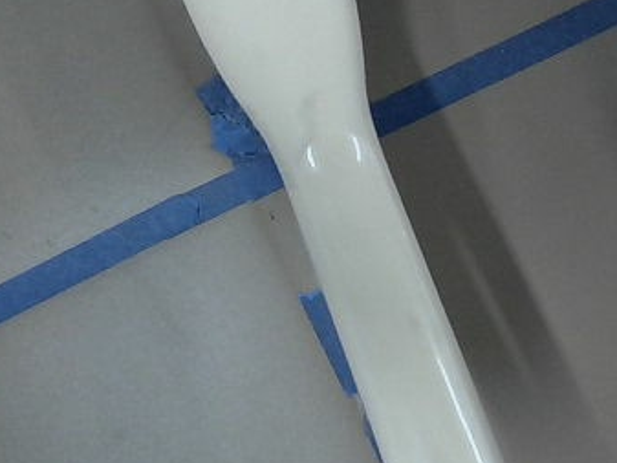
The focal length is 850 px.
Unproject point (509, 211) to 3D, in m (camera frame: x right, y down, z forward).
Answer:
(0.059, -0.006, 0.248)

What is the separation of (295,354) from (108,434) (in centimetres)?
5.9

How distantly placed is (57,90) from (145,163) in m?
0.031

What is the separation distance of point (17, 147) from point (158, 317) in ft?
0.203

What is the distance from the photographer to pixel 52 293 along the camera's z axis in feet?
0.815

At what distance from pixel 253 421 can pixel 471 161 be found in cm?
10.0

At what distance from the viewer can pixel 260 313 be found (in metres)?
0.251

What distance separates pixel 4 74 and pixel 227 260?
0.080 metres

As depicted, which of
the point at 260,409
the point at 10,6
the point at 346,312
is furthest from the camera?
the point at 260,409

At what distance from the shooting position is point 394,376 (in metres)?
0.180

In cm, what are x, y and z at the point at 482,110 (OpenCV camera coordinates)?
(5.0, -3.5, 24.3)

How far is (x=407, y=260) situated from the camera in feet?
0.595

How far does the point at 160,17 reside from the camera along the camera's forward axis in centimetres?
23.6

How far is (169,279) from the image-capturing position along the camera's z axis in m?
0.249

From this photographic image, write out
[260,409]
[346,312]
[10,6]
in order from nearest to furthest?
[346,312] → [10,6] → [260,409]

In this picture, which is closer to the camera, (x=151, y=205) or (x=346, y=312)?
(x=346, y=312)

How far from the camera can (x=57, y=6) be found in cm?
23.5

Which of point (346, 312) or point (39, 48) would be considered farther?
point (39, 48)

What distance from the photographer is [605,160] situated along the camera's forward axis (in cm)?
24.7

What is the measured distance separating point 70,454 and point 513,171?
0.154 m

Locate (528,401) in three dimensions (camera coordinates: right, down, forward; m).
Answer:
(0.067, 0.052, 0.258)

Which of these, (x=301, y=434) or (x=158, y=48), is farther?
(x=301, y=434)

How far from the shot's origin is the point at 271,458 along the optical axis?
259mm
